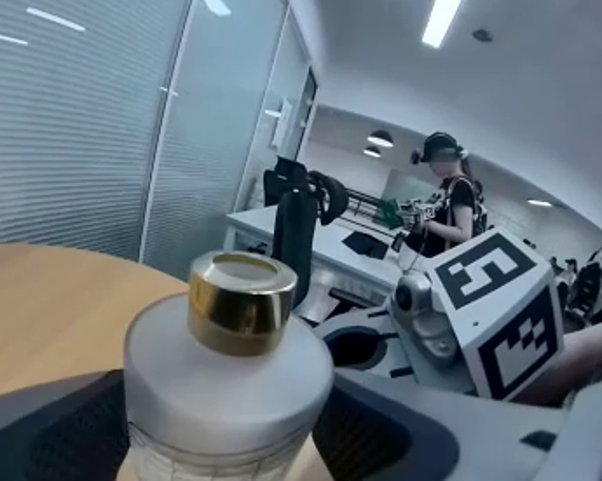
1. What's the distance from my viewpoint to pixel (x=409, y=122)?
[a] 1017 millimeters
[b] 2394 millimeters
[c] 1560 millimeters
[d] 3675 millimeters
[d] 3675 millimeters
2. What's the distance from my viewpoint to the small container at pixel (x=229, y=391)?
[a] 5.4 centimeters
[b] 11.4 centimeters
[a] 5.4 centimeters
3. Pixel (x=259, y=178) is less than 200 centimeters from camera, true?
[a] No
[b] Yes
[a] No
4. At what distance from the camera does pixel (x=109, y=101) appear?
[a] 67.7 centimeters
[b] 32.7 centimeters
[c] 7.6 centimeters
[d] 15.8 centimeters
[a] 67.7 centimeters
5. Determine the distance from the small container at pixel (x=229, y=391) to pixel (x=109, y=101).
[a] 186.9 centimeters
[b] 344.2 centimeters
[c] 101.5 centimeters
[c] 101.5 centimeters
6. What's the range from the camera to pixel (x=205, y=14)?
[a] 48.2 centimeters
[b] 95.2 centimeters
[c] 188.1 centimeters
[b] 95.2 centimeters
